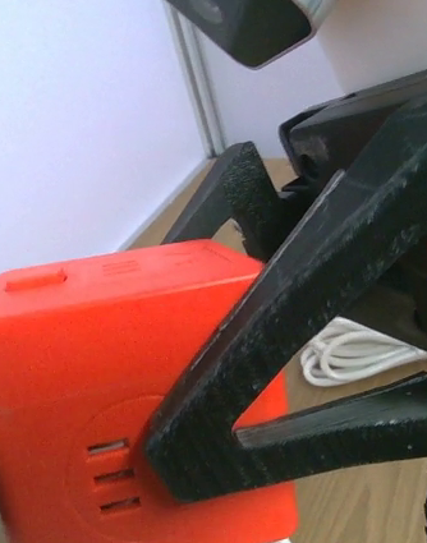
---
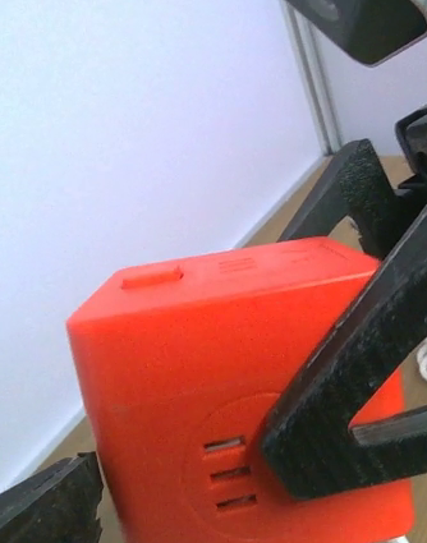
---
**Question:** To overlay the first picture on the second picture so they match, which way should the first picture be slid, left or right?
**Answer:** right

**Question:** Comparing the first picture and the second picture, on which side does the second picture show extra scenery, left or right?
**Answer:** left

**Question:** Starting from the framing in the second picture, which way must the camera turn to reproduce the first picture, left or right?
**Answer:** right

